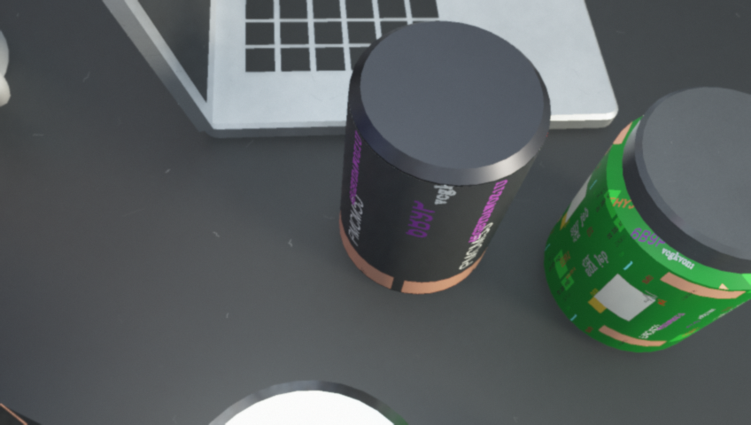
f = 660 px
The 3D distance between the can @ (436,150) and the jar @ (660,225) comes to eight centimetres.
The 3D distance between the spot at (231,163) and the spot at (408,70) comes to fourteen centimetres.
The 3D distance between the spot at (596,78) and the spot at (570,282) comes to fourteen centimetres.
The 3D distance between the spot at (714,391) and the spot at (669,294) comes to nine centimetres.
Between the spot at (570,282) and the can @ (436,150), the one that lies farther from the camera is the spot at (570,282).
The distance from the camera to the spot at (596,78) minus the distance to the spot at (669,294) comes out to twelve centimetres.
